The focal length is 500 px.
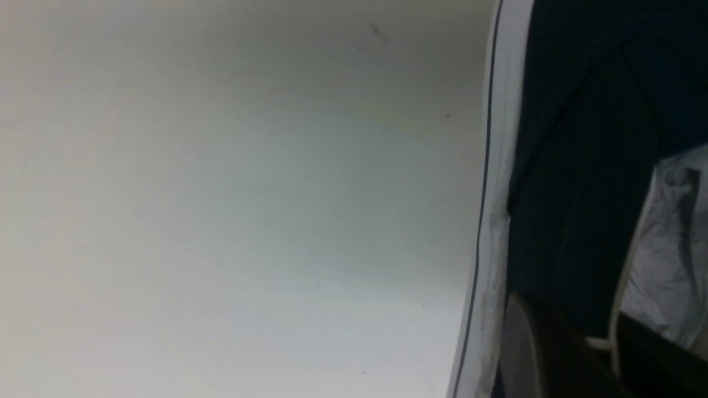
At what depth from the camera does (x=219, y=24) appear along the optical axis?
297 mm

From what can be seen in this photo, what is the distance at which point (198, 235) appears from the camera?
283 mm

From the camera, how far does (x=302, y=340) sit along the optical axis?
27.0cm

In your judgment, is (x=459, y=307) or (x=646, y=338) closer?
(x=646, y=338)

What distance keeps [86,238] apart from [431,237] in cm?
19.7

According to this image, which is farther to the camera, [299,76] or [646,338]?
[299,76]

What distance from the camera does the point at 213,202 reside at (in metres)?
0.284

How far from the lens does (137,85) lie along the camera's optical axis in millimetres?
297

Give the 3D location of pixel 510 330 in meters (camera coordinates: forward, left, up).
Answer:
(0.113, -0.035, -0.028)

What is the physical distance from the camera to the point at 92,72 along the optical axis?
0.989 ft

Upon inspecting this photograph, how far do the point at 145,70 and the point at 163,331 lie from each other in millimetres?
153

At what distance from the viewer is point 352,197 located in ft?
0.909

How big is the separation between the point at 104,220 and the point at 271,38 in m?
0.143

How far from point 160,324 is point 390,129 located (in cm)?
16.8

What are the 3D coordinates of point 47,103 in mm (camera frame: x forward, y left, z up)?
(302, 186, 62)

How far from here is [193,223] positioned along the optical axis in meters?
0.284

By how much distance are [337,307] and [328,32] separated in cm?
15.6

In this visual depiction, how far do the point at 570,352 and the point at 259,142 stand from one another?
229 millimetres

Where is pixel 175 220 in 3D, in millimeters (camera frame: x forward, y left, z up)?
(285, 103, -9)

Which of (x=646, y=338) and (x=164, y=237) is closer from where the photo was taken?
(x=646, y=338)

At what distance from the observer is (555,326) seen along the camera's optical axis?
94 mm
